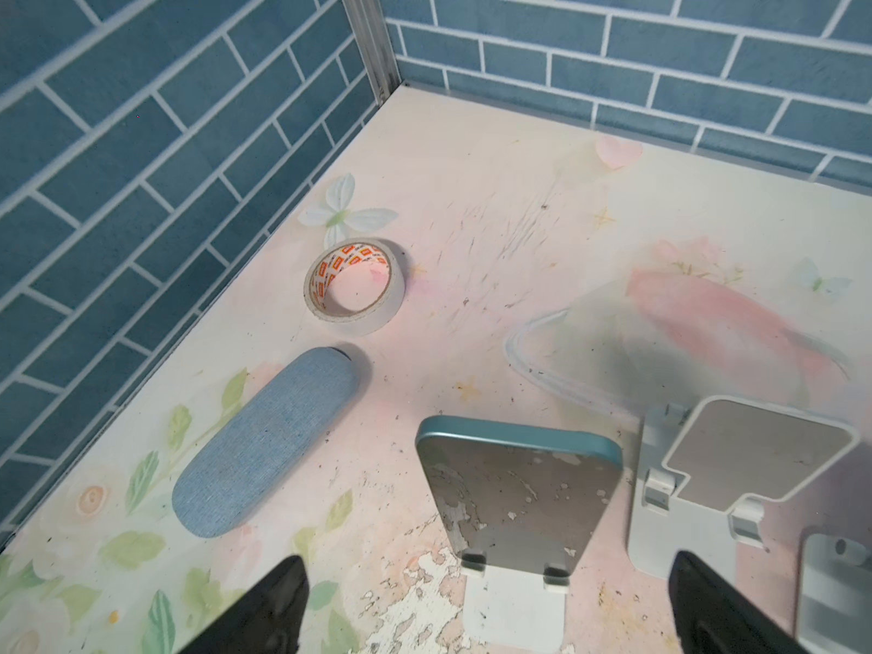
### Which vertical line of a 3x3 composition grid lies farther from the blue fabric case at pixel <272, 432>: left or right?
right

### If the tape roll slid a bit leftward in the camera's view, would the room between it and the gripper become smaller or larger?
larger

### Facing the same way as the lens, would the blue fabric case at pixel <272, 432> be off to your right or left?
left

